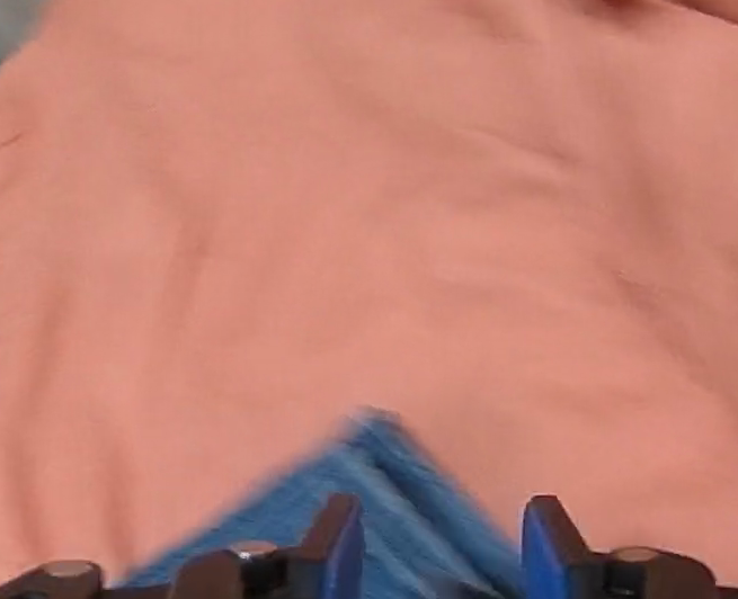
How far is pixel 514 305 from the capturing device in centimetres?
27.2

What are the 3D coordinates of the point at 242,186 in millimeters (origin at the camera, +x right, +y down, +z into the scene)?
(-58, -52, 380)

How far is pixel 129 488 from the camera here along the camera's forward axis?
12.27 inches

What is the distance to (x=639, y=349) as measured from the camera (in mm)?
246

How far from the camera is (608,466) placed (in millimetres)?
225

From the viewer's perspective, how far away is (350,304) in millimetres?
309

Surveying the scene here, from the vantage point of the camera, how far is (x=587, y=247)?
0.892 feet

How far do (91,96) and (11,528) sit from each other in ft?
0.957

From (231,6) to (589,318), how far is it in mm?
318

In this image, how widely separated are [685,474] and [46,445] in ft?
0.891

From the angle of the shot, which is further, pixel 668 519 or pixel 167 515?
pixel 167 515

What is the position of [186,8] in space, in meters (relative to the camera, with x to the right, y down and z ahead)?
(-0.118, -0.182, 0.498)

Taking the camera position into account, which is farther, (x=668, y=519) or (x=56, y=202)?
(x=56, y=202)

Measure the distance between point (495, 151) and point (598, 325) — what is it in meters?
0.088

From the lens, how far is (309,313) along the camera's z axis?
1.041 feet

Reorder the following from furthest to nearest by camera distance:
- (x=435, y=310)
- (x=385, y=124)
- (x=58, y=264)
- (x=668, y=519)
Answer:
(x=58, y=264) > (x=385, y=124) > (x=435, y=310) > (x=668, y=519)

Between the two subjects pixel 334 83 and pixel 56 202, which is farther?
pixel 56 202

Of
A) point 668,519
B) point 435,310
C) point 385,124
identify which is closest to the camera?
point 668,519

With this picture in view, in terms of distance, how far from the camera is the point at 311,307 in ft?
1.042

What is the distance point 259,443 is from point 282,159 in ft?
0.471

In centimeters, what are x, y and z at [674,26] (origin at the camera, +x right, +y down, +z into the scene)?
(10.5, -9.6, 26.8)

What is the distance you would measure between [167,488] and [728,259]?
0.690 feet

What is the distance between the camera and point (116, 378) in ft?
1.151
